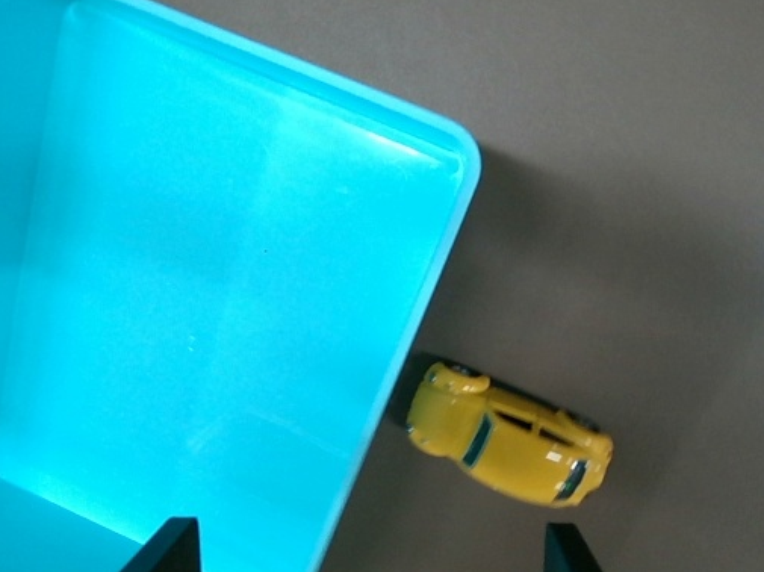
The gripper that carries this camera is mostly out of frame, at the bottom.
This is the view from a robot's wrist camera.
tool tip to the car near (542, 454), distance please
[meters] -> 0.141 meters
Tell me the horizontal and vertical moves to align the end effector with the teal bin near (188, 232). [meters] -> 0.110 meters to the left, then 0.103 meters up
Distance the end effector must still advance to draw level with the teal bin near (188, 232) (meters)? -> 0.162 meters
